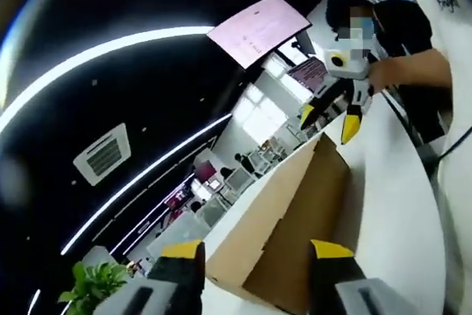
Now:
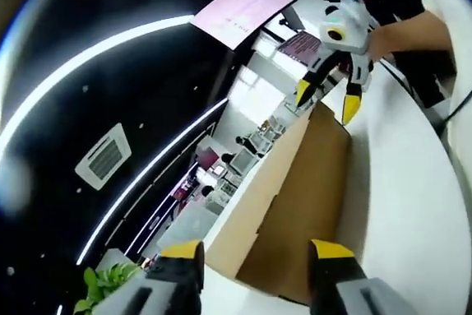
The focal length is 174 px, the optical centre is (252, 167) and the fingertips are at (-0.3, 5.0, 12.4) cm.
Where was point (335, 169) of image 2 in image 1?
[332, 200]
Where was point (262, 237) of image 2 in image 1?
[267, 253]
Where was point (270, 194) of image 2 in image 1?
[274, 216]
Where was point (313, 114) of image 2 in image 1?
[317, 147]
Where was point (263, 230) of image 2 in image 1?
[267, 248]
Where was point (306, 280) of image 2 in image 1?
[305, 283]
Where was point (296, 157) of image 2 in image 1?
[300, 186]
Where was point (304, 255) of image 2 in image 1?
[304, 261]
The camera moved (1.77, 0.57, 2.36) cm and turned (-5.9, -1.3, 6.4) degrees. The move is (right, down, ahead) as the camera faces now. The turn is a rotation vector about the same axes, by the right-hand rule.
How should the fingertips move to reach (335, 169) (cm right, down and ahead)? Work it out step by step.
In image 1: (332, 200)
Lens distortion: small
Without the rotation = (332, 200) rotated by (5.9, 1.3, -6.4) degrees = (338, 173)
Parallax in y = 173 - 169 = 4 px, too small to triangulate
Depth ~ 22.3 cm
Right of the camera ~ 11.6 cm
Down from the camera ~ 0.3 cm
Offset = (right, down, depth) - fingertips = (11.6, 0.3, 22.3) - (-0.3, 5.0, 12.4) = (11.9, -4.7, 9.9) cm
Between the fingers? no
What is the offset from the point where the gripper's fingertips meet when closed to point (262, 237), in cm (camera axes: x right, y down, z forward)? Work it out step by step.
In image 1: (267, 253)
Lens distortion: too large to triangulate
Depth ~ 13.2 cm
Right of the camera ~ 0.8 cm
Down from the camera ~ 5.6 cm
Offset = (right, down, depth) - fingertips = (0.8, 5.6, 13.2) - (-0.3, 5.0, 12.4) = (1.1, 0.6, 0.8) cm
Between the fingers? maybe
